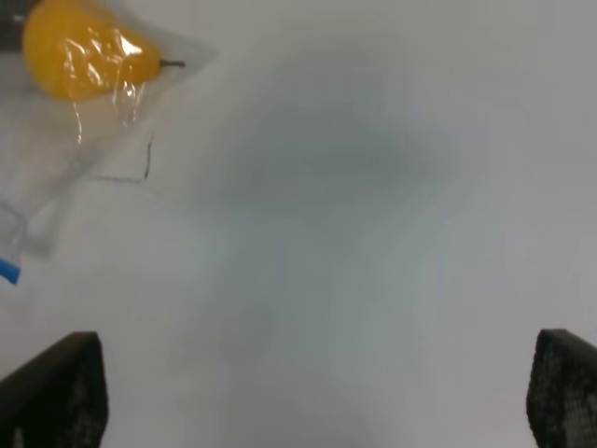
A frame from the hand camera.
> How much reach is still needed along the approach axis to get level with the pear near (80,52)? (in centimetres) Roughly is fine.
33 cm
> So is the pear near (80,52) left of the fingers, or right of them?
Left
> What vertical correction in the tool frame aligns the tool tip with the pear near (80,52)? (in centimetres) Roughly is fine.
Up by 3 cm
